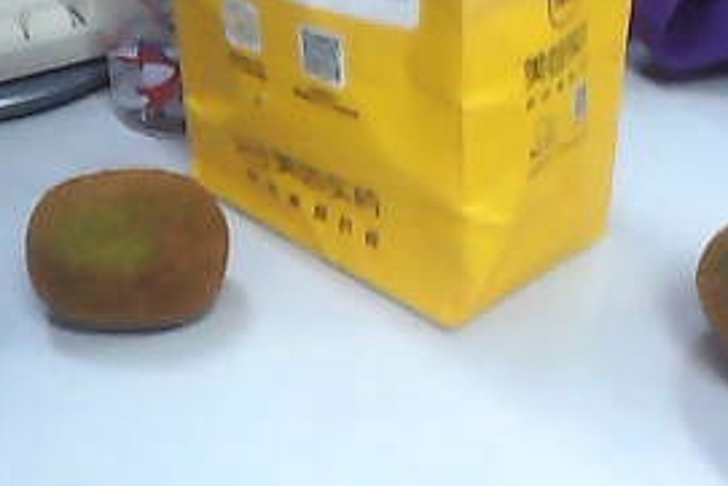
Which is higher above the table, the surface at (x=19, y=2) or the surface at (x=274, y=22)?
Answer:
surface at (x=274, y=22)
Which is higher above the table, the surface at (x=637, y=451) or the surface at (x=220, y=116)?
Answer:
surface at (x=220, y=116)
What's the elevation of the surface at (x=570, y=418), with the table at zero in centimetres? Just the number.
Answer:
0.0
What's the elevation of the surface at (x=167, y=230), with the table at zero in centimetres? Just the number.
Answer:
4.2
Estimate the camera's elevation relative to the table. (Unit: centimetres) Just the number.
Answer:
27.1
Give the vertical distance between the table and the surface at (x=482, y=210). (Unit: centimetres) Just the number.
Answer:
4.9
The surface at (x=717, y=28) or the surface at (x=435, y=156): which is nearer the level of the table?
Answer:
surface at (x=717, y=28)
